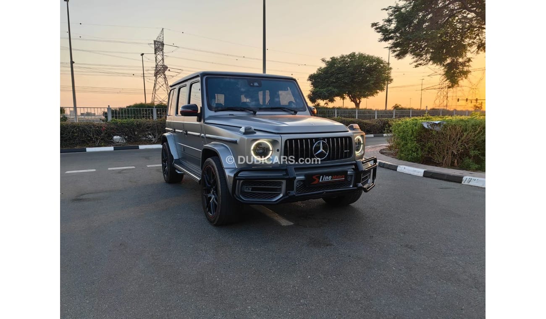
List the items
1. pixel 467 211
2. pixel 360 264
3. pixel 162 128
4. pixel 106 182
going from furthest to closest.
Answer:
pixel 162 128 > pixel 106 182 > pixel 467 211 > pixel 360 264

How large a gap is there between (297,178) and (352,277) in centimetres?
110

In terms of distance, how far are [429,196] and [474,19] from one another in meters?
12.4

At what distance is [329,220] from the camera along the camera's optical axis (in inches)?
162

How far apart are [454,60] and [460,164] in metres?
11.7

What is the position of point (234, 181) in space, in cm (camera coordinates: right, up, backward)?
(-41, -23, -338)

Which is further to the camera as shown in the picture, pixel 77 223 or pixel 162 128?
pixel 162 128

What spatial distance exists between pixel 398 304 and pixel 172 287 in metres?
1.72

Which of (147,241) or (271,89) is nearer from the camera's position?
(147,241)

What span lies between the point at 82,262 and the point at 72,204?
236 centimetres

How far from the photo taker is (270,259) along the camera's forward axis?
3057 millimetres

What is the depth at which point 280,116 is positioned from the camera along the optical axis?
14.4 feet

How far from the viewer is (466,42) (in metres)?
15.6

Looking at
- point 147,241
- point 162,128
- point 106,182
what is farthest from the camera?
point 162,128

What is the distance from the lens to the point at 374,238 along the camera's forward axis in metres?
3.55

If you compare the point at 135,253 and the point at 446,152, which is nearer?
the point at 135,253

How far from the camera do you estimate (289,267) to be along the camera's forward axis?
9.51ft

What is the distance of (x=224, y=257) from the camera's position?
10.1 feet

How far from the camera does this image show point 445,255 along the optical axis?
10.3ft

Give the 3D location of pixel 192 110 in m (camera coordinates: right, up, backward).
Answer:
(-1.07, 0.66, -4.30)

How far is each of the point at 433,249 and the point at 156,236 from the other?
9.74 ft

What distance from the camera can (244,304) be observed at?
2.33 metres

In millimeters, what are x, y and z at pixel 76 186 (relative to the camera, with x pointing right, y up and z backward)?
(-3749, -516, -6145)
